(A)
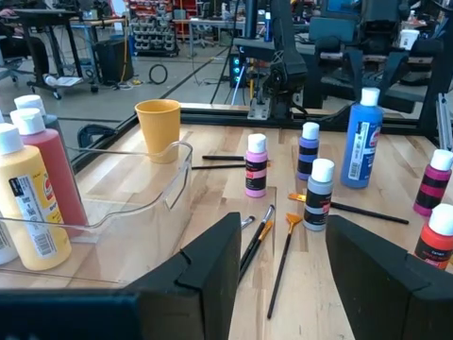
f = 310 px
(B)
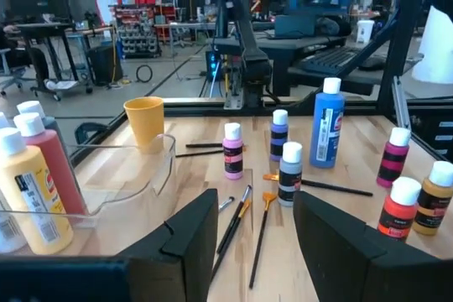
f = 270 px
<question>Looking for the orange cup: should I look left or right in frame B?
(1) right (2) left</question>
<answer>2</answer>
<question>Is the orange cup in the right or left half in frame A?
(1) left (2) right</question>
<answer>1</answer>
